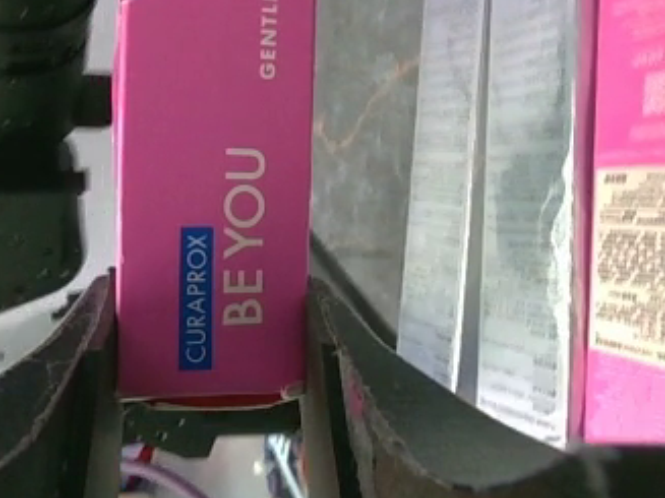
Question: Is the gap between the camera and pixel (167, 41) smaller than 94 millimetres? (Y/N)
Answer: N

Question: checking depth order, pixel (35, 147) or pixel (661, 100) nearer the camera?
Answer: pixel (661, 100)

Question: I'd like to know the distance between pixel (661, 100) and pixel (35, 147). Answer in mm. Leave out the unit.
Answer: 223

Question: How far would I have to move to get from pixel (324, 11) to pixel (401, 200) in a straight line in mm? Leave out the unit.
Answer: 164

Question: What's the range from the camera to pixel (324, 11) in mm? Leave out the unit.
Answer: 508

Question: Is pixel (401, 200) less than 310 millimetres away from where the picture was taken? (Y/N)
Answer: N

